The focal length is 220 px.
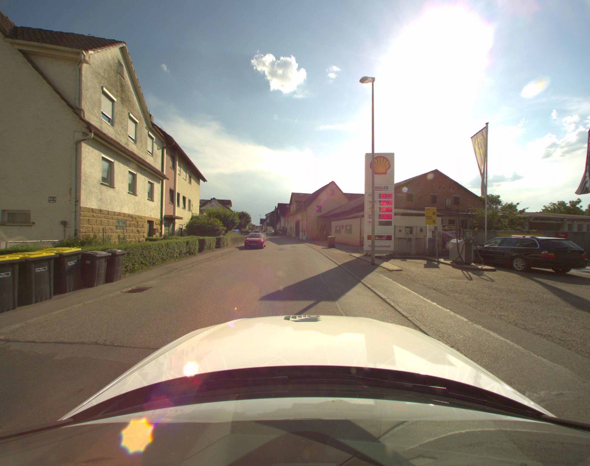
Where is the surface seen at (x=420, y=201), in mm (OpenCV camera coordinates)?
(16810, -4063, 30553)

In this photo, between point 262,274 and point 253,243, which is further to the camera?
point 253,243

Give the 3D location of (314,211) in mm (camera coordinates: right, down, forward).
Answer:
(2895, -3738, 40709)

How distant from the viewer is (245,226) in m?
53.1

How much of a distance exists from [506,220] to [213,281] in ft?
91.2

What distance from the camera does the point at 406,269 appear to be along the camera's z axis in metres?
8.45

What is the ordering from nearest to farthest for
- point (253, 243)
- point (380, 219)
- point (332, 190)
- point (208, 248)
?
point (380, 219)
point (208, 248)
point (253, 243)
point (332, 190)

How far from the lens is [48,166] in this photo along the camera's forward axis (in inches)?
307

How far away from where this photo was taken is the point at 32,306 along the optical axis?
470 centimetres

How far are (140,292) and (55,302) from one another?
151 centimetres

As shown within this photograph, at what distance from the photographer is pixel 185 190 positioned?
21.0 meters

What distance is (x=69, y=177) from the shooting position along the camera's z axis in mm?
7906

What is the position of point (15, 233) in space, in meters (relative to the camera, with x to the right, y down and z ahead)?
(-9.69, 0.06, 7.55)

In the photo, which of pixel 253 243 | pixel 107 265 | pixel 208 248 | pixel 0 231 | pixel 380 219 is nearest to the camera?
pixel 107 265

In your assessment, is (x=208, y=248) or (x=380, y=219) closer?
(x=380, y=219)

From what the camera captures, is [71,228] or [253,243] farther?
[253,243]

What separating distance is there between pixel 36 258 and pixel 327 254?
39.8 feet

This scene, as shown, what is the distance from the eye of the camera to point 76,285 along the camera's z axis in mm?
5658

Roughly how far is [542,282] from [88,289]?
12809 mm

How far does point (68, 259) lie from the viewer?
17.9 ft

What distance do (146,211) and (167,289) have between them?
9.39 metres

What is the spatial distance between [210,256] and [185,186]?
440 inches

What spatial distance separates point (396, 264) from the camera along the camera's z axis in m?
9.80
